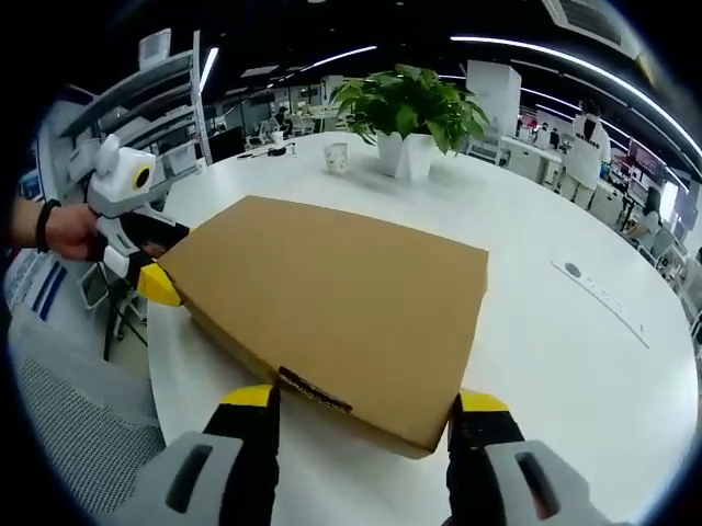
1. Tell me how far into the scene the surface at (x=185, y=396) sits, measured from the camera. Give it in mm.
I'd estimate 162 mm.
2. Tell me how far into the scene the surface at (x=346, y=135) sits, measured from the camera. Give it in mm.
I'd estimate 1248 mm.
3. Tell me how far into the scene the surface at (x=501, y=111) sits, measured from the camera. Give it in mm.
I'd estimate 3162 mm.
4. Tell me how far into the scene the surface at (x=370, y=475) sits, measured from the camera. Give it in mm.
I'd estimate 127 mm.
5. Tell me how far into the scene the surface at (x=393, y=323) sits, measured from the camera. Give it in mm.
I'd estimate 115 mm.
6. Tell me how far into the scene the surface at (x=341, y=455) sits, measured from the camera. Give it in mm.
I'd estimate 140 mm.
